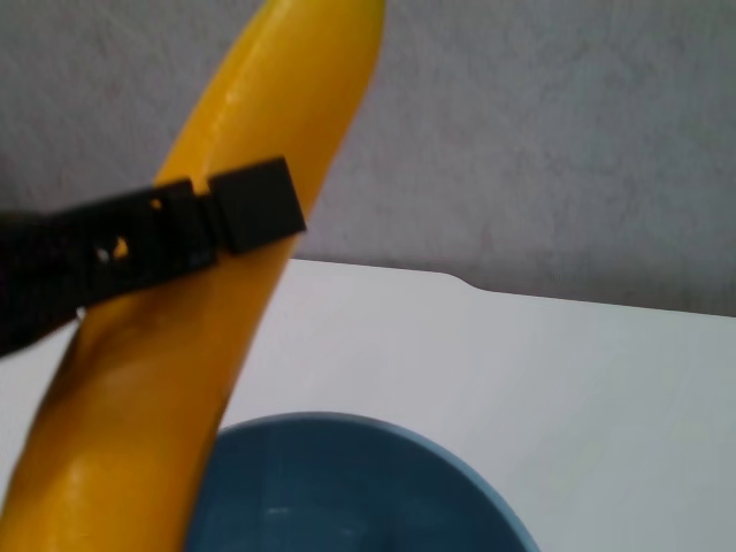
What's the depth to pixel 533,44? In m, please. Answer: 0.500
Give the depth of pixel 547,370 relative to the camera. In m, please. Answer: 0.485
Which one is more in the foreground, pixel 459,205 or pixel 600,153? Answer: pixel 600,153
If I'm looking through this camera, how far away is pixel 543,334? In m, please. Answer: 0.524
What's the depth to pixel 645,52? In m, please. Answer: 0.465
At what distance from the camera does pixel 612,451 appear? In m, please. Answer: 0.411
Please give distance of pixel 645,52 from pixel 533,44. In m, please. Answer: 0.077
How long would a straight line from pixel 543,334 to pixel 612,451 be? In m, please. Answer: 0.128
